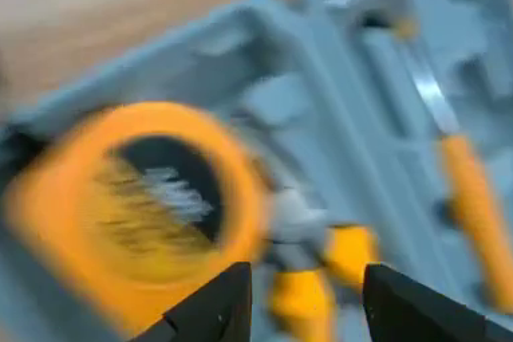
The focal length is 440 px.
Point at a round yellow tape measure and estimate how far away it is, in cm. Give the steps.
Location: (134, 204)
Edges: (49, 267), (240, 144)
Size in pixels = √((240 - 49)² + (267 - 144)²) = 227 px
Real size ≈ 6.0 cm
Distance = focal length × real size / size in pixels = 440 × 6.0 / 227 = 11.6 cm
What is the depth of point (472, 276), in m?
0.222
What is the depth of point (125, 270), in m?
0.111
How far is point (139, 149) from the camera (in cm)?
11.7
